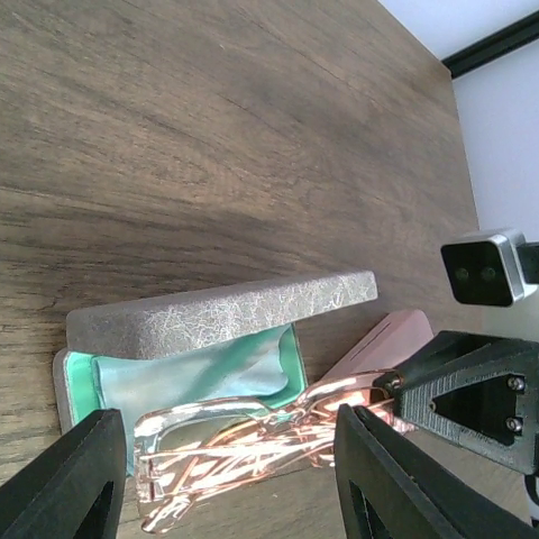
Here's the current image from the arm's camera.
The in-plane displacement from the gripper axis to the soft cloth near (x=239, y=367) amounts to 0.6 cm to the right and 9.4 cm down.
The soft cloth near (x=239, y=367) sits 17.6 cm from the gripper's fingertips.
